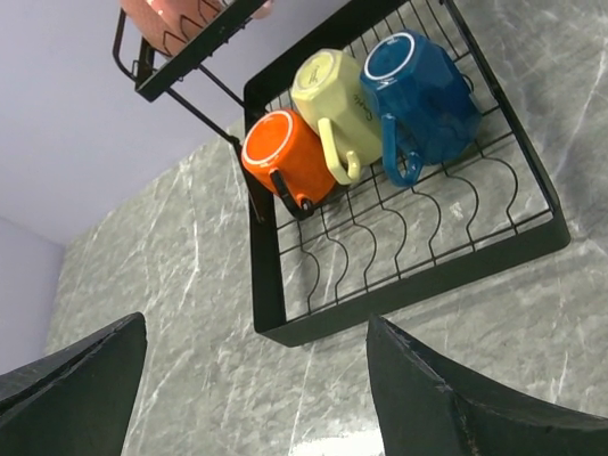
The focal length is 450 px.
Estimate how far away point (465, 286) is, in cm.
40.6
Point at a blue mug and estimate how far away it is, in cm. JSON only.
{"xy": [413, 84], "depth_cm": 36.8}
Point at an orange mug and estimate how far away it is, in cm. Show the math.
Pixel: (281, 154)
Opposite edges: (255, 124), (326, 195)
Span in pixels = √((326 − 255)² + (195 − 124)²) = 100 px
Physical span ≈ 11.5 cm
Depth = focal length × physical span ÷ span in pixels = 450 × 11.5 ÷ 100 = 51.8 cm
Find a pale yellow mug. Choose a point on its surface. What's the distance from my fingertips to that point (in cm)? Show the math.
Where the fingertips would meet: pixel (253, 327), depth ≈ 14.9 cm
Pale yellow mug: pixel (327, 96), depth ≈ 42.7 cm
Ahead = object depth − fingertip depth = 42.7 − 14.9 = 27.8 cm
Right of the fingertips ≈ 6.0 cm
Down from the fingertips ≈ -18.6 cm
Straight-line distance = √(ahead² + right² + down²) = √(27.8² + 6.0² + (-18.6)²) = 34.0 cm
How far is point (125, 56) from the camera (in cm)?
66.6
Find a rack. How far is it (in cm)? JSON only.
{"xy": [383, 247], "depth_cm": 47.8}
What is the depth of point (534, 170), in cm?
36.4
